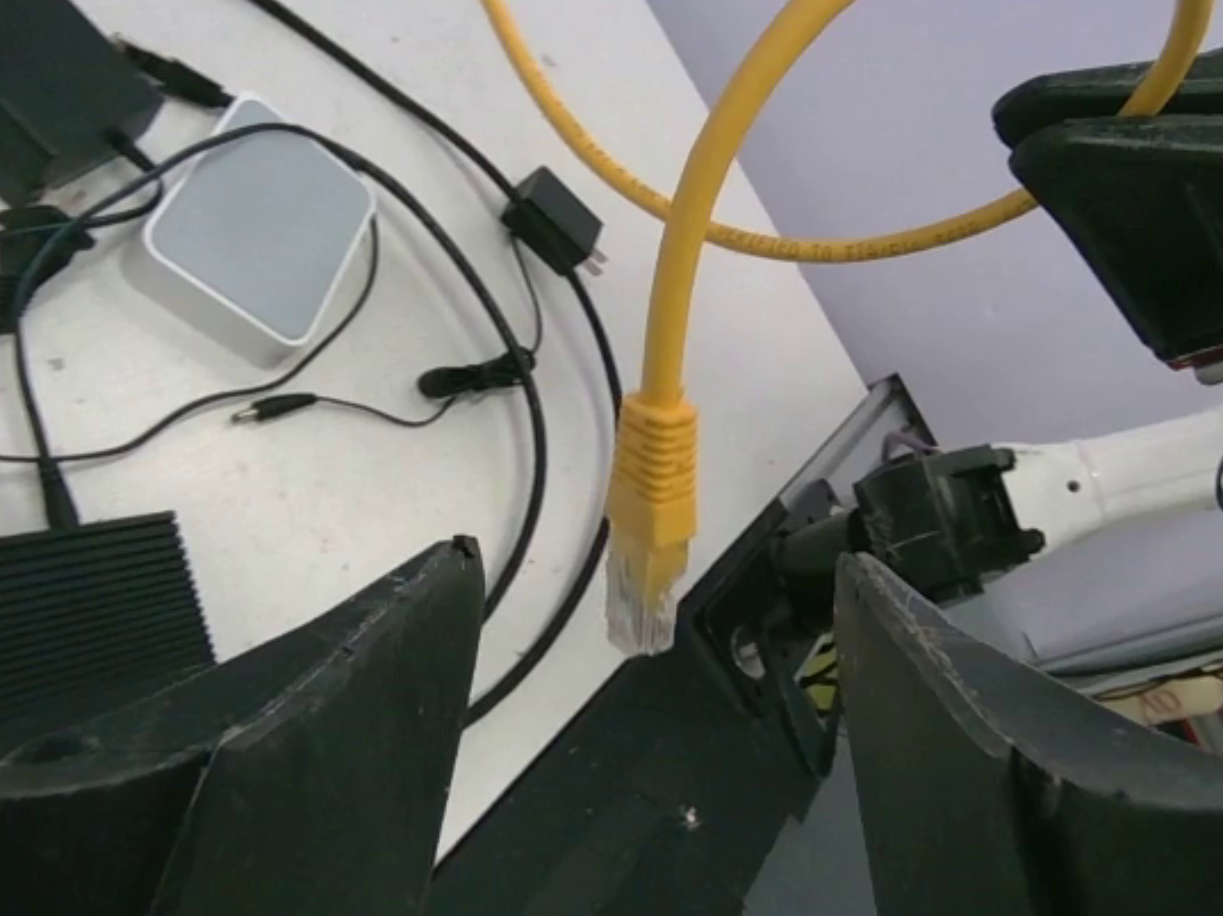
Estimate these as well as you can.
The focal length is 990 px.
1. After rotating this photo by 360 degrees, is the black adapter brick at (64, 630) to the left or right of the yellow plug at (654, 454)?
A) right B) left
B)
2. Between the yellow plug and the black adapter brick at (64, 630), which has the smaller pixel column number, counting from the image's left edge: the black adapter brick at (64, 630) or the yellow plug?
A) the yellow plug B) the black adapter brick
B)
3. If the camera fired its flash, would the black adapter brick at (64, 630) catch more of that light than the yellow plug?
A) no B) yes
A)
